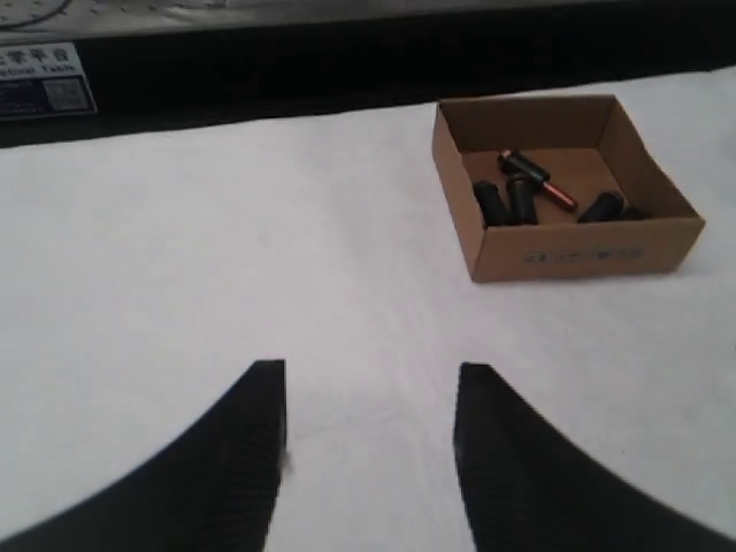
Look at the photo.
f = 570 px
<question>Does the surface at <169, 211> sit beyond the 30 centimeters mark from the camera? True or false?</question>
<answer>True</answer>
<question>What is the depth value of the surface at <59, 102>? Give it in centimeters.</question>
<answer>Around 53.0 centimeters.</answer>
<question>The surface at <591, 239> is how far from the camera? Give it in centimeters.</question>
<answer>Maybe 39.6 centimeters.</answer>
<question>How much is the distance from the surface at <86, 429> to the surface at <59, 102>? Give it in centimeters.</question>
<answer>Looks like 33.5 centimeters.</answer>
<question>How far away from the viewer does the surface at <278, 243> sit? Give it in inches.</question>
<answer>Roughly 18.3 inches.</answer>
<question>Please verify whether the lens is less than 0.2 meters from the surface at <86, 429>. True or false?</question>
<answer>False</answer>
